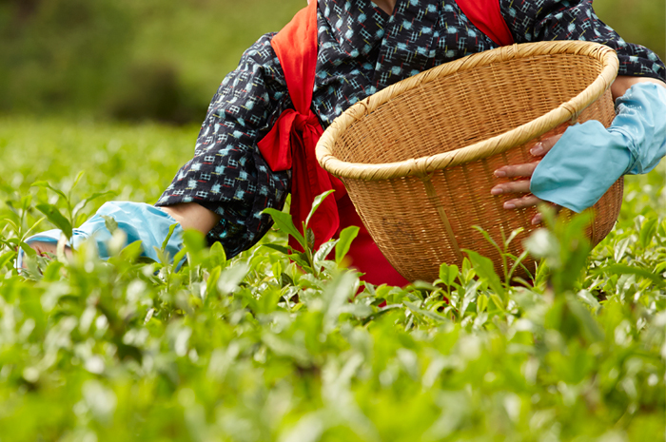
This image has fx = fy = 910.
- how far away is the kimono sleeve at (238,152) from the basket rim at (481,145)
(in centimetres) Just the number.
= 37.7
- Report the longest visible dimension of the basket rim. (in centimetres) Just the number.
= 36.8
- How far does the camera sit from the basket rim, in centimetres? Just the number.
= 100.5
